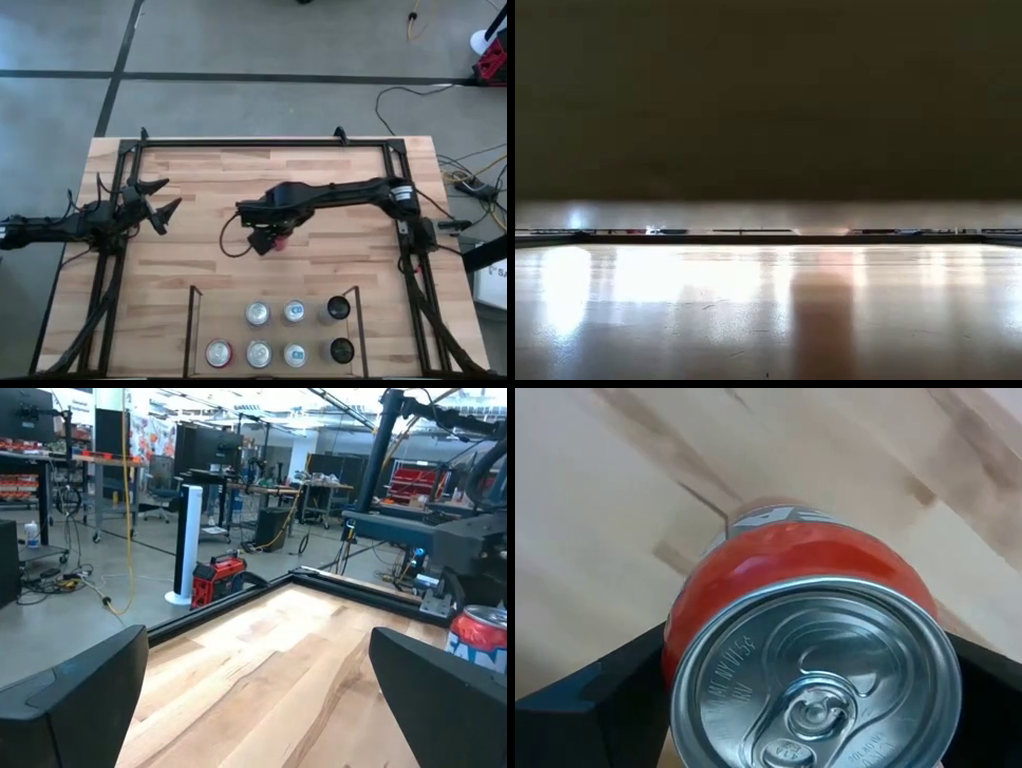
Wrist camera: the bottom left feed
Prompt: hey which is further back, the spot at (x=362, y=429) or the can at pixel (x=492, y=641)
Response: The spot at (x=362, y=429).

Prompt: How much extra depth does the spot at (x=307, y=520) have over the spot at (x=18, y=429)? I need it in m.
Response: 3.14m.

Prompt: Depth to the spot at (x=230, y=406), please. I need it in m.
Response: 5.18m.

